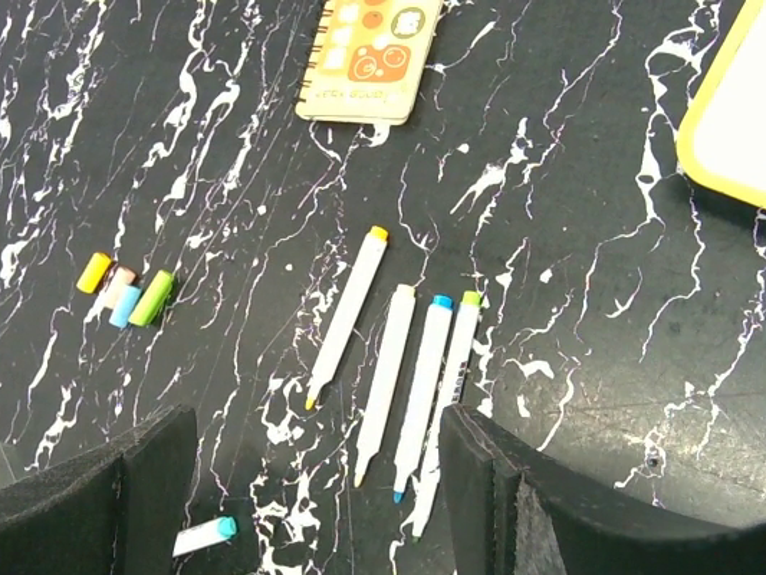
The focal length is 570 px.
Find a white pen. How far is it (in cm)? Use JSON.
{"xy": [377, 240], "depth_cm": 32.3}
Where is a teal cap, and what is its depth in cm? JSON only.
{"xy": [226, 523], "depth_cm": 33.4}
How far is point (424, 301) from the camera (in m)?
0.31
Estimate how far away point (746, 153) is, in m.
0.23
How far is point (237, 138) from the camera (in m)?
0.40
